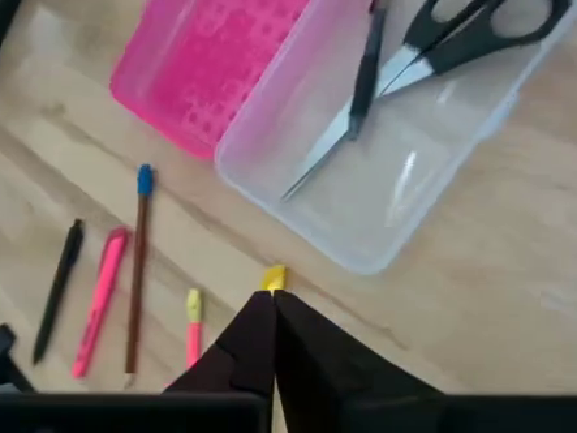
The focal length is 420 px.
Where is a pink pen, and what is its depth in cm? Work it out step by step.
Position in the image: (119, 236)
Edge pixels: (77, 378), (120, 227)
Apparent size = sqrt((120 - 77)**2 + (378 - 227)**2) = 157 px
Real size ~ 14.8 cm
Depth = focal length * real size / apparent size = 420 * 14.8 / 157 = 39.6 cm
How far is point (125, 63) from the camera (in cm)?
40.8
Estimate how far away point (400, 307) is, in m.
0.259
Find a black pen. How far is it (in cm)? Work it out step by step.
Position in the image: (76, 232)
Edge pixels: (34, 361), (81, 220)
Apparent size = sqrt((81 - 34)**2 + (361 - 220)**2) = 149 px
Real size ~ 15.4 cm
Depth = focal length * real size / apparent size = 420 * 15.4 / 149 = 43.4 cm
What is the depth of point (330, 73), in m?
0.308
